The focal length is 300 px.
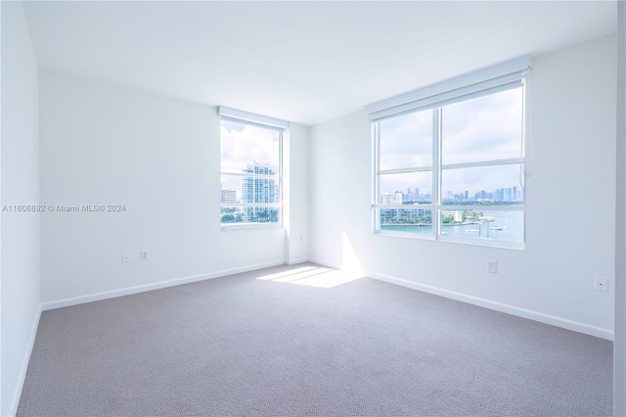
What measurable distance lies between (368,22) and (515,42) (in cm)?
131

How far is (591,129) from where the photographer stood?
2492 mm

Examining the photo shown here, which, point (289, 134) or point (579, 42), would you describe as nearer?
point (579, 42)

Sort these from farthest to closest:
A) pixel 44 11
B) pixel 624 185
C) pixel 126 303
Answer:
1. pixel 126 303
2. pixel 44 11
3. pixel 624 185

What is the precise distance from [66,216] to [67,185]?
33 centimetres

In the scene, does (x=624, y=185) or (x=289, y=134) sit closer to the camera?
(x=624, y=185)

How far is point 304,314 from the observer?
2.94 meters

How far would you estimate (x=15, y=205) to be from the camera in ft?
5.88

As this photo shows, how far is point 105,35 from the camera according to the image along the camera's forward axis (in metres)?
2.42

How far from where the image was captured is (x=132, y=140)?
3.56 m

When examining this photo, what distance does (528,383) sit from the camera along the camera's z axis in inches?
72.8

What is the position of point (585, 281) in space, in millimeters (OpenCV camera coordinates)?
(2286, 612, 2531)

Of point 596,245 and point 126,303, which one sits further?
point 126,303

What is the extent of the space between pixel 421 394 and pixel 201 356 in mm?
1481

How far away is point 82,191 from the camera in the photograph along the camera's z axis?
3.24 m

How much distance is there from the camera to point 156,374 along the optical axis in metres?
1.94

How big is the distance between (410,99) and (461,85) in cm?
61

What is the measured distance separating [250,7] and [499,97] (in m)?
2.54

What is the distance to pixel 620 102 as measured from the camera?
0.70m

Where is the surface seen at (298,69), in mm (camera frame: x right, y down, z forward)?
(-143, -1396, 3043)

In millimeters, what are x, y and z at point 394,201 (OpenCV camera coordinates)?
(1115, -100, 4117)

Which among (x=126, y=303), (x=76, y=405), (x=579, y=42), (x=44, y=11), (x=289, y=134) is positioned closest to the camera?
(x=76, y=405)

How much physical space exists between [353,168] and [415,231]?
130 cm
